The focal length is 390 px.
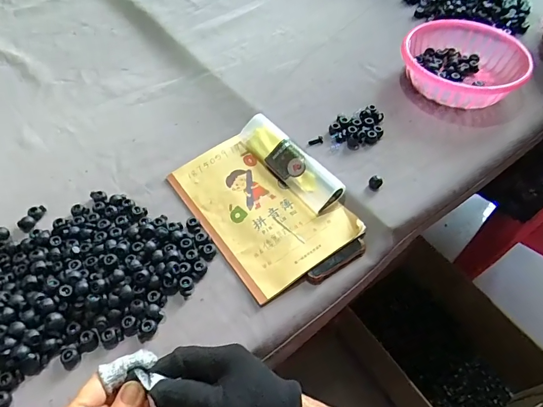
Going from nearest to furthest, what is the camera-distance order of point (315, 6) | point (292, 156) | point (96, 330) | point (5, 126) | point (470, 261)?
point (96, 330) → point (292, 156) → point (5, 126) → point (315, 6) → point (470, 261)

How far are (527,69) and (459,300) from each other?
0.453m

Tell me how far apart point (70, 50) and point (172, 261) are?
483mm

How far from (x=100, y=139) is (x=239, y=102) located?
0.199 metres

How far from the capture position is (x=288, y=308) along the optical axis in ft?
1.277

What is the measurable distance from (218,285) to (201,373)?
11.1 cm

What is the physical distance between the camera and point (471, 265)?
32.23 inches

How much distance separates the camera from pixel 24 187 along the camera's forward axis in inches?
19.00

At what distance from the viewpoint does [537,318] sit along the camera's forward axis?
933 mm

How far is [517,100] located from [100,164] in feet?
1.937

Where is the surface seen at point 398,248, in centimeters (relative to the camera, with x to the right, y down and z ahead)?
(14.1, 5.0, 43.0)

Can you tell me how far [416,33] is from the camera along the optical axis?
0.591 metres

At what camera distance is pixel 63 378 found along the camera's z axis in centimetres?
35.1

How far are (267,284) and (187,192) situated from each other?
157 mm

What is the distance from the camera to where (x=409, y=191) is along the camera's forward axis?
1.477ft

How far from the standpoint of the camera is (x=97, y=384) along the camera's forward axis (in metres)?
0.295

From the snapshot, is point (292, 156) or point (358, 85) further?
point (358, 85)

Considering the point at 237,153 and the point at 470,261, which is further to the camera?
the point at 470,261

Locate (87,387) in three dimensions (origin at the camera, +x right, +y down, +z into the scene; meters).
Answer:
(-0.138, 0.138, 0.292)

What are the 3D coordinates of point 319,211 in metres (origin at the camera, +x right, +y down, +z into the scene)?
(0.054, 0.009, 0.442)

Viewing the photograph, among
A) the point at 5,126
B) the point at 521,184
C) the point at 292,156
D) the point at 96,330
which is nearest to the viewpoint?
the point at 96,330

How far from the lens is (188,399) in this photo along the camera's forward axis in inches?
11.36

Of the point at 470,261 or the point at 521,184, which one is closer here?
the point at 521,184
